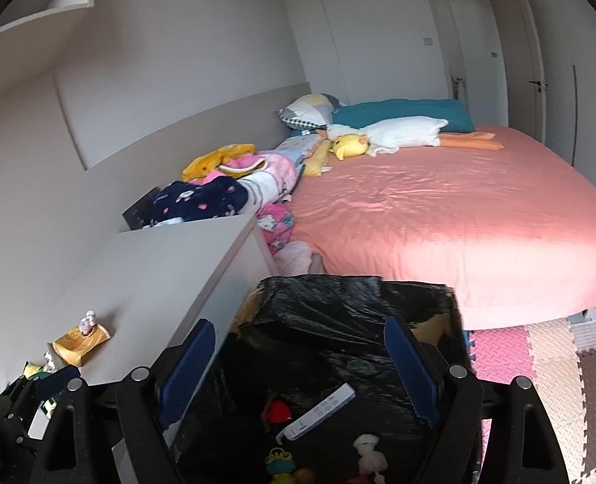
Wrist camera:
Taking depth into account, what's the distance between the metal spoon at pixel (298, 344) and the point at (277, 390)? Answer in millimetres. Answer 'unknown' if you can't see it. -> unknown
camera to the point at (191, 255) distance pls
Answer in millimetres. -> About 386 mm
What distance is there between the bed sheet at pixel (444, 207) and the point at (220, 352)? Answer in millimetres. Answer 'unknown' if you can't see it. -> About 838 mm
Can you estimate how far the point at (291, 189) is from the point at (480, 154)? Answer in millimetres. -> About 1049 mm
